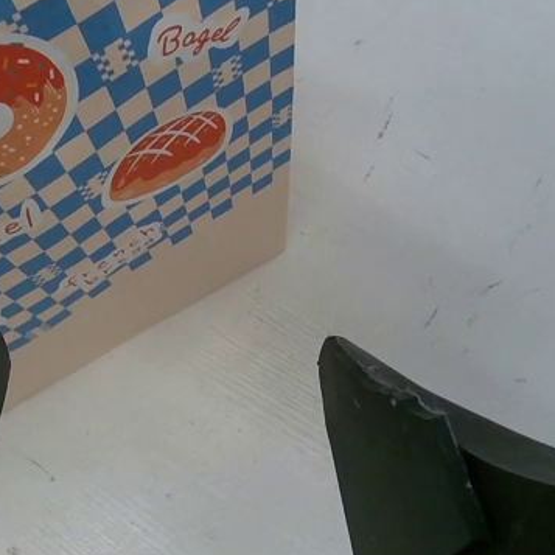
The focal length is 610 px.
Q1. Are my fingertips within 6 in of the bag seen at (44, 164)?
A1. yep

